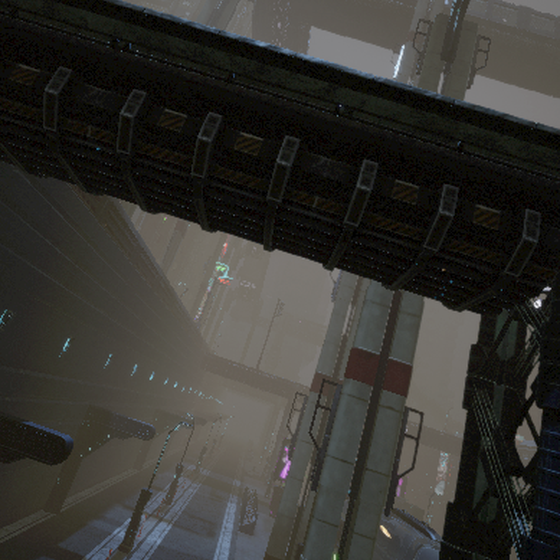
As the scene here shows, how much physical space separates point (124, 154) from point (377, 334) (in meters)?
11.9

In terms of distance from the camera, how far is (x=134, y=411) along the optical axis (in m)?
34.9

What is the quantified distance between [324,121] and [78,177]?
5010 millimetres

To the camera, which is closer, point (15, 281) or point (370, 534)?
point (15, 281)

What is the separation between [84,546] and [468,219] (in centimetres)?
2156

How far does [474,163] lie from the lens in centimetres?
721

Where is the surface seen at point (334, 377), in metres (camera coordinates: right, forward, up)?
(3.10, 26.75, -5.32)

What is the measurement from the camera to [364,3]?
3744cm

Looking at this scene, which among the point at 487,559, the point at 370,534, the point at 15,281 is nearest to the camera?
the point at 487,559

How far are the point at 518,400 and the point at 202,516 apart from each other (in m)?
29.2

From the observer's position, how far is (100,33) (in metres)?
7.69

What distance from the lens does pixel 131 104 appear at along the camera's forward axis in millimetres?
7282

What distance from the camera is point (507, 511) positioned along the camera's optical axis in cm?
732

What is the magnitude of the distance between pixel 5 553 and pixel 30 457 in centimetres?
779

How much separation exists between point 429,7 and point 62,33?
36.2m

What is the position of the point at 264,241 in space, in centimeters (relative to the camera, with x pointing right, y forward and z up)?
(-30, 897, 80)

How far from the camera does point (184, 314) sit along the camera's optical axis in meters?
43.4

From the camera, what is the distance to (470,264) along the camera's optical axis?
25.0 feet

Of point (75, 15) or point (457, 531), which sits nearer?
point (75, 15)

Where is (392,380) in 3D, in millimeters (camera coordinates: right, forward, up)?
(3917, 16536, -3391)

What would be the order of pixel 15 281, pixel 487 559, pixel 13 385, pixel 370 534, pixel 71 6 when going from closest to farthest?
pixel 71 6 < pixel 487 559 < pixel 15 281 < pixel 370 534 < pixel 13 385

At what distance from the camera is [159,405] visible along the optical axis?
4310 centimetres

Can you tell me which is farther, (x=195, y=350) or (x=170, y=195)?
(x=195, y=350)
